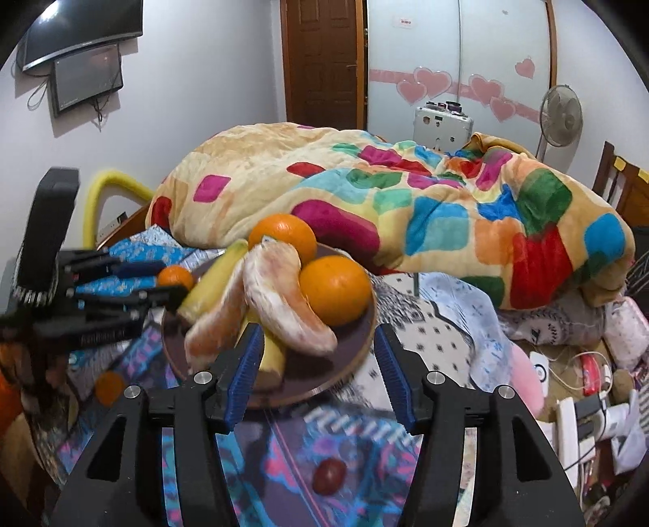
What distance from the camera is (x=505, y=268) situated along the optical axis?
33.6 cm

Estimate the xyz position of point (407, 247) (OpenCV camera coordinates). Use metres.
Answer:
(0.155, -0.037, 0.410)

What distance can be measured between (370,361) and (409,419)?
0.12 metres

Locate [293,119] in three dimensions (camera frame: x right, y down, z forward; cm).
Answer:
(-25.6, -162.5, 238.2)

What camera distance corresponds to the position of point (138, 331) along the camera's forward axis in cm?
13.1

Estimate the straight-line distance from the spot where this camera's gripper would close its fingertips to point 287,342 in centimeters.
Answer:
3.0

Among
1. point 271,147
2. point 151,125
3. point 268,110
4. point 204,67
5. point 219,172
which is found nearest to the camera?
point 219,172

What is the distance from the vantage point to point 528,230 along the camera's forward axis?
372mm

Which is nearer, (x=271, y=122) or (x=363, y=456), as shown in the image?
(x=363, y=456)

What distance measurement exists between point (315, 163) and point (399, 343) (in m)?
0.60

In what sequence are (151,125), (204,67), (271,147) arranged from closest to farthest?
(271,147)
(151,125)
(204,67)

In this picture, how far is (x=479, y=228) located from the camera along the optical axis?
38.2cm

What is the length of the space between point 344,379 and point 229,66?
2245 mm

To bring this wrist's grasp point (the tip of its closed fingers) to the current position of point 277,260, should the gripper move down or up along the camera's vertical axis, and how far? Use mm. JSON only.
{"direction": "up", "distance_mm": 43}

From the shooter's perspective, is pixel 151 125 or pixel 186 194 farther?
pixel 151 125

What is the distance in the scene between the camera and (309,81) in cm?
203.8

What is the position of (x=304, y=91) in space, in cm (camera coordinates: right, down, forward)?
(-13.5, -183.9, 213.2)

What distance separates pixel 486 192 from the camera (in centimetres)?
53.9

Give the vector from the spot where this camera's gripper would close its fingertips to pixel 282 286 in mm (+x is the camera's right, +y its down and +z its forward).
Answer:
(-25, -24, 43)

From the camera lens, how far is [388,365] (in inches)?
3.63

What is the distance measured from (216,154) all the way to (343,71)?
208.6 cm

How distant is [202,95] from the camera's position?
1329mm

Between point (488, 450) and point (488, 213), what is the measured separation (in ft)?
1.67

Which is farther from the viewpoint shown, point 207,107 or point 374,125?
point 374,125

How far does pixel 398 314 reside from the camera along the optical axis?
0.696 ft

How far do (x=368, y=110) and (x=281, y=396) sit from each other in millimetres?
1979

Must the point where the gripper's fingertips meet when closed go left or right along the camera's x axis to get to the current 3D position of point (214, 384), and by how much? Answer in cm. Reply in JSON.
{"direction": "left", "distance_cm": 3.4}
